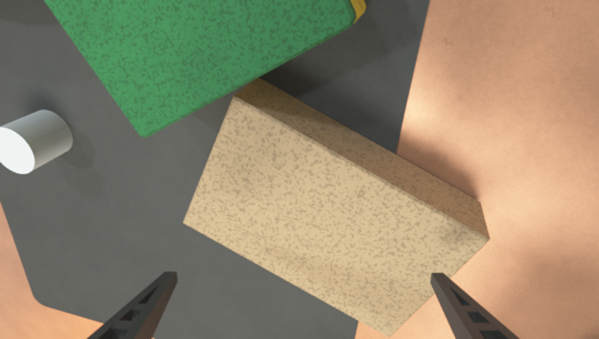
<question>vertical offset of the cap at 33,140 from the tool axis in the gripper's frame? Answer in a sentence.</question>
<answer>To line the gripper up with the cap at 33,140 in its own frame, it must move 1.3 inches up.</answer>
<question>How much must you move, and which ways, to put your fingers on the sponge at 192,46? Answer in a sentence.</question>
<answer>Relative to the jaws and in their own frame, the sponge at 192,46 is 1.4 inches left, 2.9 inches up and 0.7 inches forward.</answer>
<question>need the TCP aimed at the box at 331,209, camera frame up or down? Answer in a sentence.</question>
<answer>Pointing the TCP at the box at 331,209 means moving it in the image up.</answer>
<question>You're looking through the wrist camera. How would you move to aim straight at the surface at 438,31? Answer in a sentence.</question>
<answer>For a straight-on approach to the surface at 438,31, shift the end effector 1.8 inches right and 3.1 inches up.</answer>
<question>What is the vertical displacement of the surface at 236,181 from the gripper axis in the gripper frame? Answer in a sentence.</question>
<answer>On the wrist cam picture, the surface at 236,181 is away from where the fingers aim, vertically, by 0.9 inches up.</answer>
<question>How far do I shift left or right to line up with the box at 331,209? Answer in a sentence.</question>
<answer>To be in line with the box at 331,209, the fingertips should slide 0.4 inches right.</answer>
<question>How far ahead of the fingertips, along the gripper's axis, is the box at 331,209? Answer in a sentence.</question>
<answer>Only counting the approach direction, the box at 331,209 is forward of the fingertip plane by 0.9 inches.</answer>
